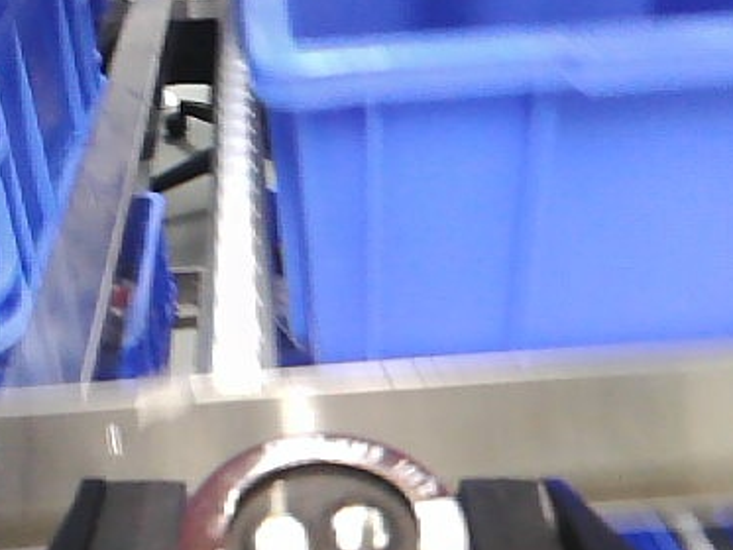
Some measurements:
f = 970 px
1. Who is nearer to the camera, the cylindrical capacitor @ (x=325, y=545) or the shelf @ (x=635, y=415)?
the cylindrical capacitor
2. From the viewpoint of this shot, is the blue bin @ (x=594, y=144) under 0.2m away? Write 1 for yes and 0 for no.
0
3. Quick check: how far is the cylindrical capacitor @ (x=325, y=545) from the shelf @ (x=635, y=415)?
0.388m
